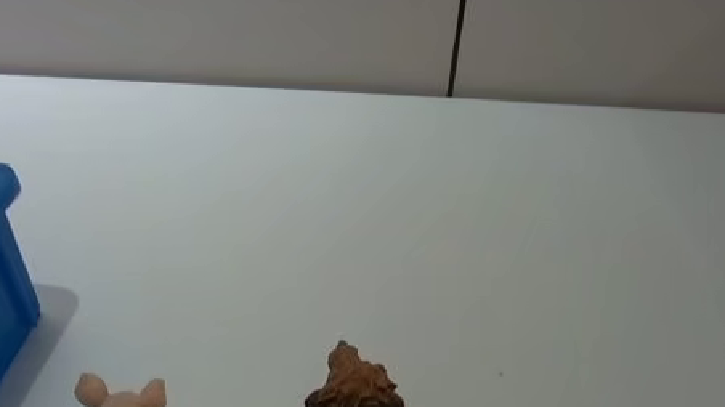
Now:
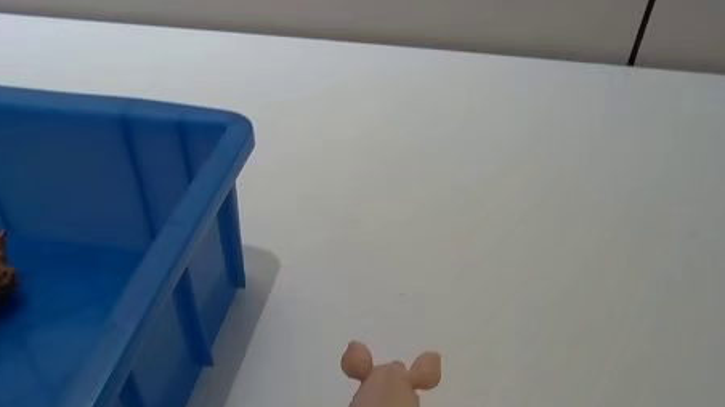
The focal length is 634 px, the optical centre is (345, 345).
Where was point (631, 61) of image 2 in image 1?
[450, 91]
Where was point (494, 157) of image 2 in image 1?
[304, 188]
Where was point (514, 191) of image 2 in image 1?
[317, 219]
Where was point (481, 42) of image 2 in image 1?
[310, 79]
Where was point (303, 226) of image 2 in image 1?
[109, 264]
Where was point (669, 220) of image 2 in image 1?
[458, 238]
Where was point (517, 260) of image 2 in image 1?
[309, 284]
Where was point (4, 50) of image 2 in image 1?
out of view
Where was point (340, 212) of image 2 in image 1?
[147, 248]
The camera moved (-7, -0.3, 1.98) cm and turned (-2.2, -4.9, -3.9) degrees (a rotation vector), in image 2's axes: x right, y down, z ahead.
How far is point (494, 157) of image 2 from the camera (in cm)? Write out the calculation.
In image 1: (304, 188)
Lens distortion: small
Without the rotation = (304, 188) rotated by (2.2, 4.9, 3.9) degrees = (370, 161)
Disparity in x = 370 - 494 = -124 px
Pixels from centre = 370 - 345 = 25 px
Depth = (focal length * move right - pixels from centre * move ahead) / disparity = (634 * (-7) - 25 * 1.98) / (-124) = (-4438 - 49.5) / (-124) = -4487.5 / (-124) = 36.2 cm
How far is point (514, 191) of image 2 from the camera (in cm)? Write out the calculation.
In image 1: (317, 219)
Lens distortion: small
Without the rotation = (317, 219) rotated by (2.2, 4.9, 3.9) degrees = (381, 194)
Disparity in x = 381 - 514 = -133 px
Pixels from centre = 381 - 345 = 36 px
Depth = (focal length * move right - pixels from centre * move ahead) / disparity = (634 * (-7) - 36 * 1.98) / (-133) = (-4438 - 71.28) / (-133) = -4509.28 / (-133) = 33.9 cm
